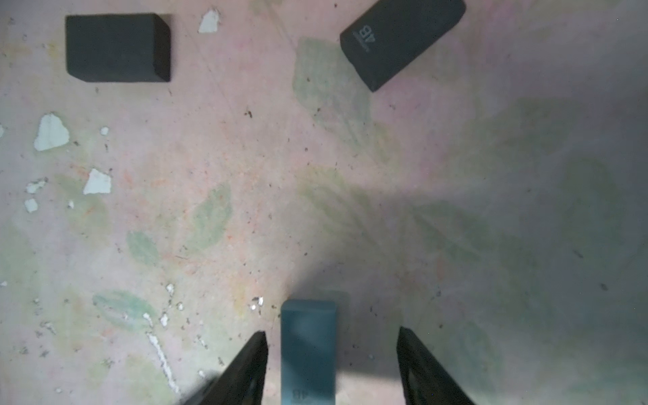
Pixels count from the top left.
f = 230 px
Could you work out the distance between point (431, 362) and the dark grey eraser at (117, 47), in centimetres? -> 17.4 cm
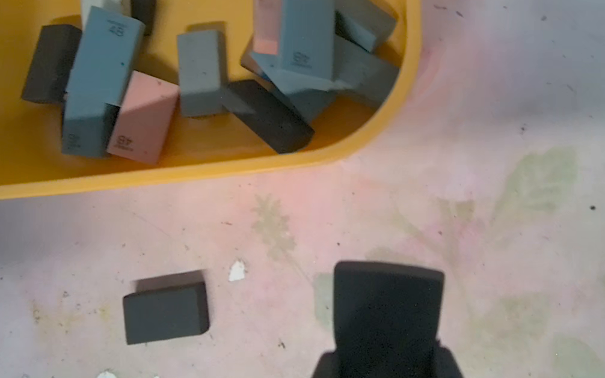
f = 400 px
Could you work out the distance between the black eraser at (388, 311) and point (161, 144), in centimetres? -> 19.0 cm
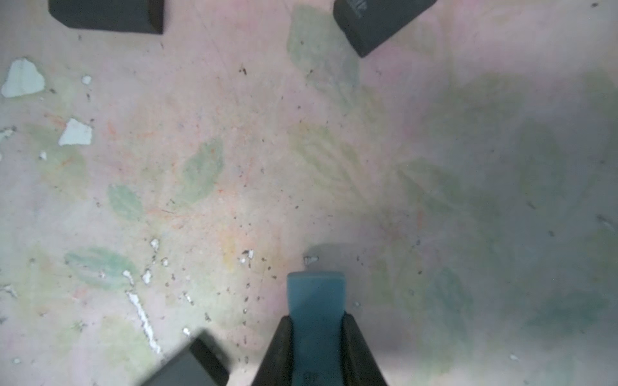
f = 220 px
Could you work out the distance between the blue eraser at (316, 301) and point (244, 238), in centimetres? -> 4.6 cm
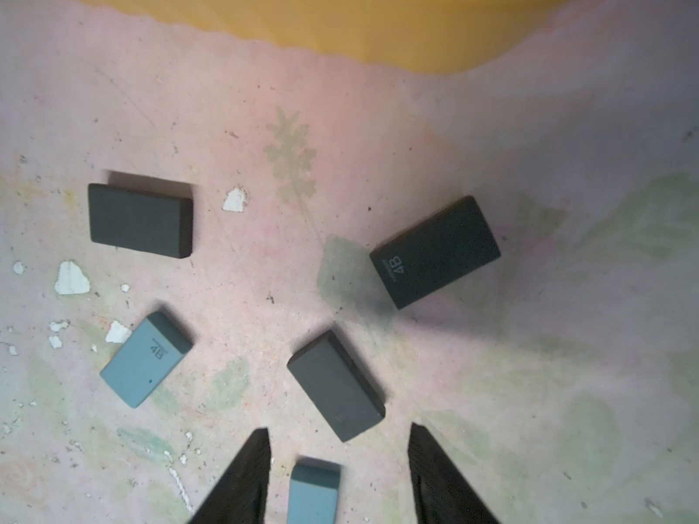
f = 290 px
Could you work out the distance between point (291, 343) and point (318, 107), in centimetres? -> 9.9 cm
